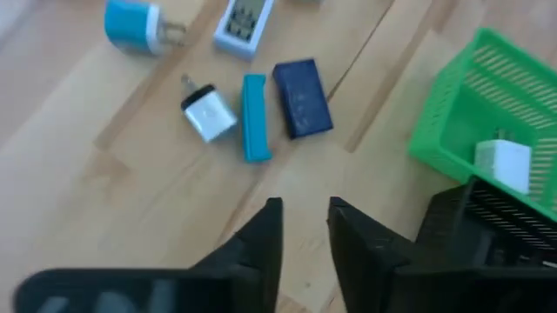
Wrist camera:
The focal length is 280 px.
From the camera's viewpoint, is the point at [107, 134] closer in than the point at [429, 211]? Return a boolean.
true
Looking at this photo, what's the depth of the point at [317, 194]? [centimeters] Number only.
23.6
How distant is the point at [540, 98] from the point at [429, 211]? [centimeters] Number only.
14.3
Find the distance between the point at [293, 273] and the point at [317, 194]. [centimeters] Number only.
6.6
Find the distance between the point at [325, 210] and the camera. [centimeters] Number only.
23.6
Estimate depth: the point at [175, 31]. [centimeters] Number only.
22.7
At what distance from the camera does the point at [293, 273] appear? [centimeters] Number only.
22.6
